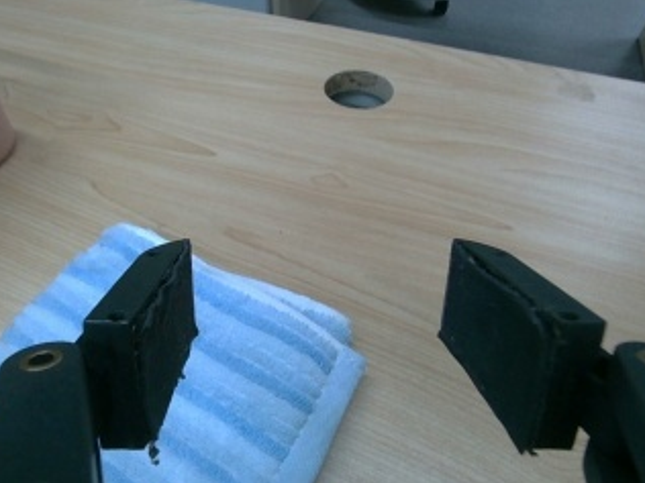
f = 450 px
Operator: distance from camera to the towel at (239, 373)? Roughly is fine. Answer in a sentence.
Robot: Seen from the camera, the towel at (239, 373) lies at a depth of 17cm.
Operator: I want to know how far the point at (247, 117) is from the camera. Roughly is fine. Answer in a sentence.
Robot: From where the picture was taken, the point at (247, 117) is about 30cm away.
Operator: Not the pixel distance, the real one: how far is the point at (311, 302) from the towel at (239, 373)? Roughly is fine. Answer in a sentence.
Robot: The 3D distance between the point at (311, 302) and the towel at (239, 373) comes to 4cm.
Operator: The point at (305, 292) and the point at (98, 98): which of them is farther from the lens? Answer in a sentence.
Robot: When the point at (305, 292) and the point at (98, 98) are compared by camera distance, the farther is the point at (98, 98).
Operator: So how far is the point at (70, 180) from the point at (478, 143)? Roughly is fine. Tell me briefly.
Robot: Straight-line distance, the point at (70, 180) to the point at (478, 143): 25cm.
